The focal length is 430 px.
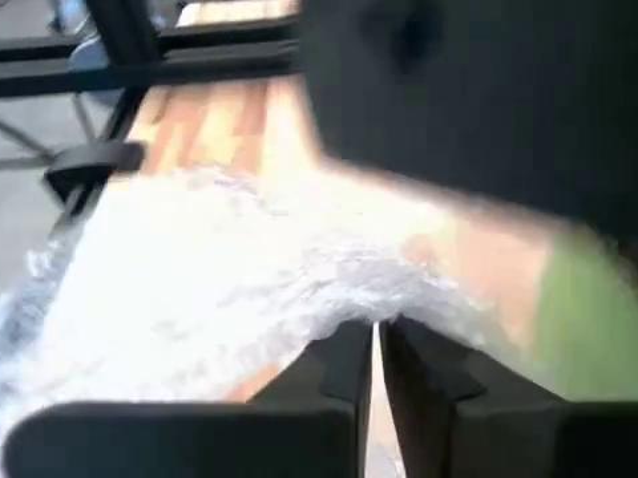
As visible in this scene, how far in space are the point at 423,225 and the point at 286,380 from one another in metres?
0.174

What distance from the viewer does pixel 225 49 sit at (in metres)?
0.355

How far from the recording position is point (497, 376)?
6.3cm

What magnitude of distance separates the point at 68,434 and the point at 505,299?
185 millimetres

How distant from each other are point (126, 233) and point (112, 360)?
0.074 m

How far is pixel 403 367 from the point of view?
8.3 cm

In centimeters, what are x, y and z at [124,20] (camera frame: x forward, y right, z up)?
(30.8, -13.5, 15.2)

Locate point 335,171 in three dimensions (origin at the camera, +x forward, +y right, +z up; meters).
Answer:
(0.260, 0.010, 0.040)

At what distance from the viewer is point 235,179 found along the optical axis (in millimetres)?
261

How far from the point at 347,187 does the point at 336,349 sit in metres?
0.184

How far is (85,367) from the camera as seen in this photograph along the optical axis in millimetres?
186

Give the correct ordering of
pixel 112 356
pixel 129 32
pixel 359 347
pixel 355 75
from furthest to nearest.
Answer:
pixel 129 32
pixel 112 356
pixel 359 347
pixel 355 75

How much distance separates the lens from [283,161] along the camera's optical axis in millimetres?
271

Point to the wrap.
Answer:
(222, 299)

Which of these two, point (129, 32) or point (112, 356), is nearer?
point (112, 356)

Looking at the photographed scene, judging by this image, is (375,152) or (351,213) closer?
(375,152)

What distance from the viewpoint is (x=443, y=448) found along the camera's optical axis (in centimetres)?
6.4

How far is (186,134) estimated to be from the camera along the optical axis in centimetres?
29.9
